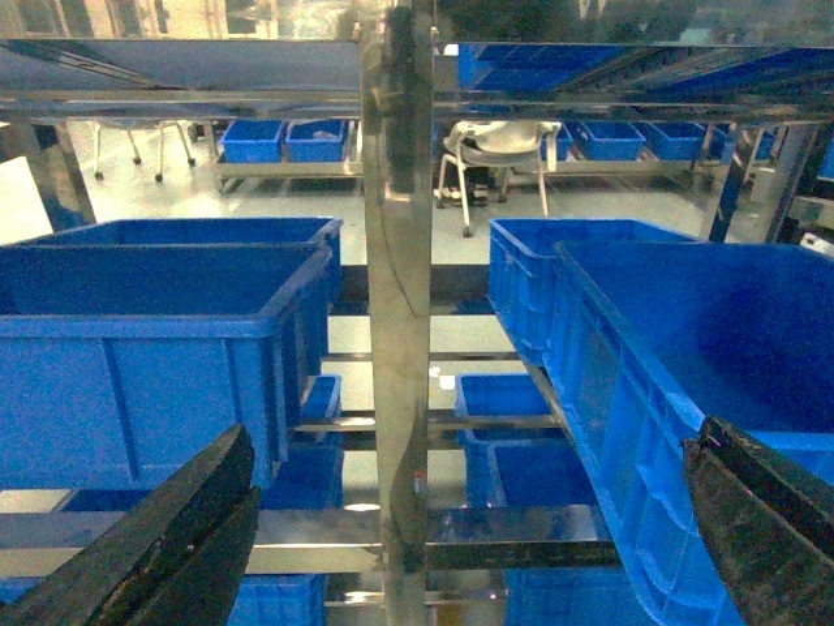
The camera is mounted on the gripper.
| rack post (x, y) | <398, 326> |
